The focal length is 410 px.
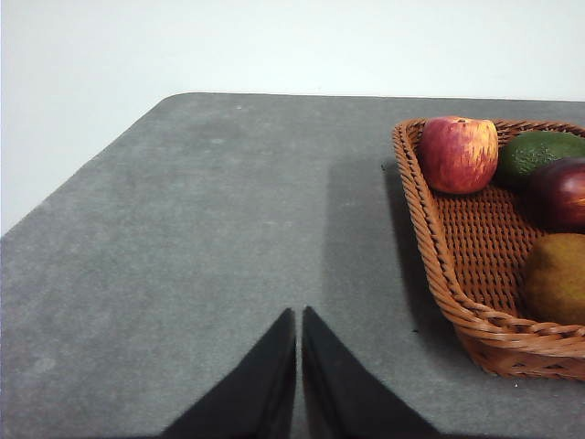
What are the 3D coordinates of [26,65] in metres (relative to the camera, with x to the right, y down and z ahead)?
(-0.465, -0.263, 0.706)

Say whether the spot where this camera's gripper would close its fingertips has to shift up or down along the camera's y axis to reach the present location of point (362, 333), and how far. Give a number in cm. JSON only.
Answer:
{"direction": "down", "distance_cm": 4.3}

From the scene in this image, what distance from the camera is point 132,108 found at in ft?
2.421

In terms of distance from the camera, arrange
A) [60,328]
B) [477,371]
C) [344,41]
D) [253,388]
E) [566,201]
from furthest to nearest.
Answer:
[344,41]
[566,201]
[60,328]
[477,371]
[253,388]

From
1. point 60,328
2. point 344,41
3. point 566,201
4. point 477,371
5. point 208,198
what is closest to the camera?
point 477,371

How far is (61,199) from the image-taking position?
410 millimetres

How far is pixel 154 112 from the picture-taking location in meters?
0.645

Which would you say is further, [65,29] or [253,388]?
[65,29]

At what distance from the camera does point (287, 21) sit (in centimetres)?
64.8

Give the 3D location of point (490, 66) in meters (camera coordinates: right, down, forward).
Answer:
(0.306, -0.247, 0.669)

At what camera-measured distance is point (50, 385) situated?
0.774 feet

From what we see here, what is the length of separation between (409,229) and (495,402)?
0.167 meters

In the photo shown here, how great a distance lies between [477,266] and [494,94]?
0.495 m

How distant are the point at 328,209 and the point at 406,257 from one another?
9.3cm

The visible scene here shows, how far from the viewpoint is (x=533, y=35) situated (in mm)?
641

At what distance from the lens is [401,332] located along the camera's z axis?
0.269 meters

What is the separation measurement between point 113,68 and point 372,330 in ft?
2.138

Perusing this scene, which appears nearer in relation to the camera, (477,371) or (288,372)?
(288,372)

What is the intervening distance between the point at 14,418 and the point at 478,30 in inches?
28.31

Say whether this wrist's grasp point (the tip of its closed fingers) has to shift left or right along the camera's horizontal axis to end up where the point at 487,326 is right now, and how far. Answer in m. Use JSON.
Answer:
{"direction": "right", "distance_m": 0.088}

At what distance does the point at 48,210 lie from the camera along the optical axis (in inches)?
15.42

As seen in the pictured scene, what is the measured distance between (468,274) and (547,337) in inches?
4.41

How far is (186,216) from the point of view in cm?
38.5

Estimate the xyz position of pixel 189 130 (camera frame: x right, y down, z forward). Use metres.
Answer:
(-0.152, -0.124, 0.575)

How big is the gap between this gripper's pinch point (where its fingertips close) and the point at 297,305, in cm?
16.9

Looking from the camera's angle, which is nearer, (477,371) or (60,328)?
(477,371)

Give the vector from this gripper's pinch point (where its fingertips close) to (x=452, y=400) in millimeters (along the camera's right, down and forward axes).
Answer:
(83, 69, 106)
